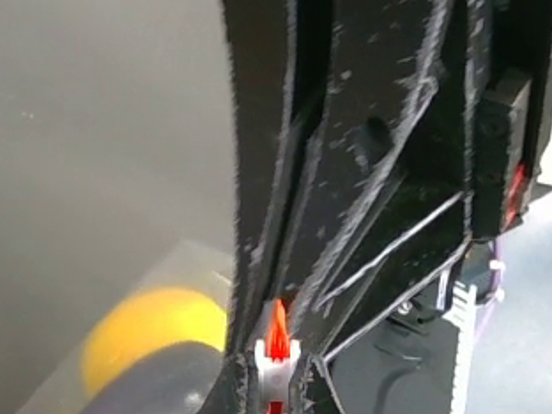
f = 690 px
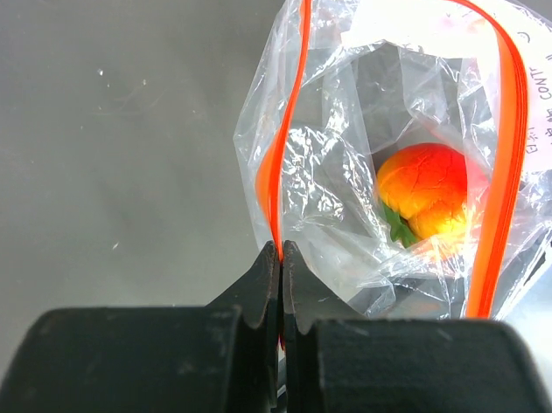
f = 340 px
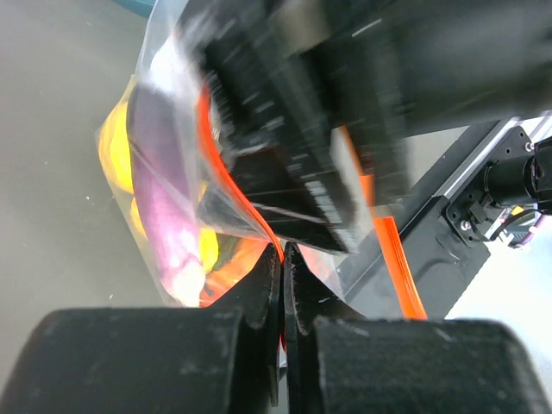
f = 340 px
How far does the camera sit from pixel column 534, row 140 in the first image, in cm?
17.0 cm
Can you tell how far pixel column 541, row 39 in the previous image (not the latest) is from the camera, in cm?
14.1 cm
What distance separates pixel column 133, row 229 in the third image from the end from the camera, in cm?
49.3 cm
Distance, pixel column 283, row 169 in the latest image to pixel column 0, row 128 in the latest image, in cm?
30.0 cm
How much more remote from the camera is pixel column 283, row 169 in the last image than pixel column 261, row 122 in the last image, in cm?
2.4 cm
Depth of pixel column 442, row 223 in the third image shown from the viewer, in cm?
43.9 cm
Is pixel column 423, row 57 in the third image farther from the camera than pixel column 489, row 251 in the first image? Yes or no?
no
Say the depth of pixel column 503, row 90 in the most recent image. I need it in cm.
8.6 cm
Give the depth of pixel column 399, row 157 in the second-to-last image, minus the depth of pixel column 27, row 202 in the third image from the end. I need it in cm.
-23.0 cm
